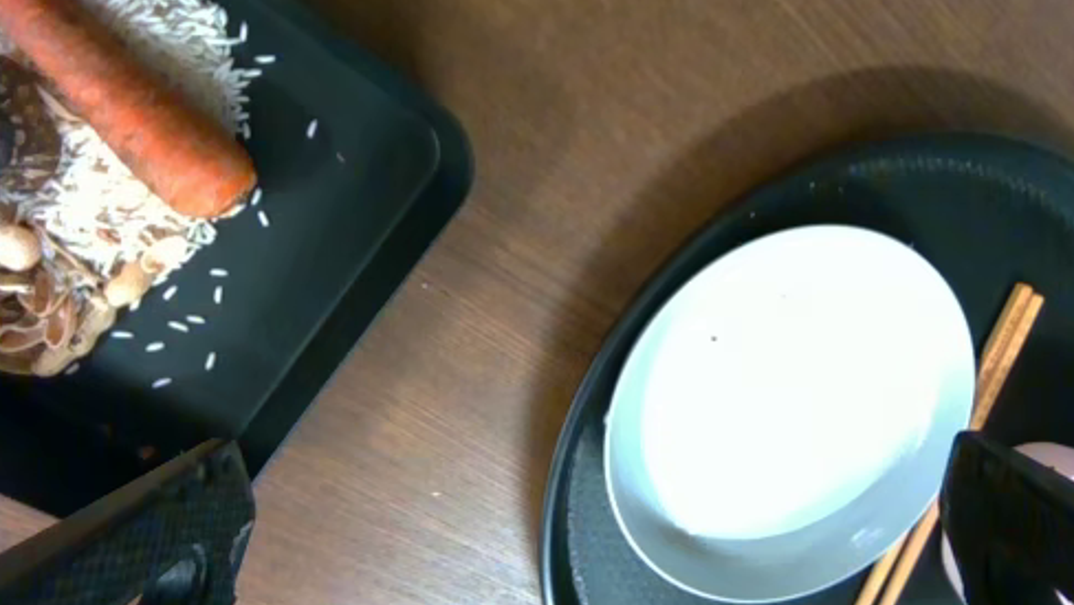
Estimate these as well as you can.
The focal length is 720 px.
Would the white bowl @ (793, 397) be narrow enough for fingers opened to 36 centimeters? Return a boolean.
True
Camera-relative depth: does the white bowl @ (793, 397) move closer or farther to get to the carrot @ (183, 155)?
Closer
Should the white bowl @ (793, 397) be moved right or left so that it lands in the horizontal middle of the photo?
Left
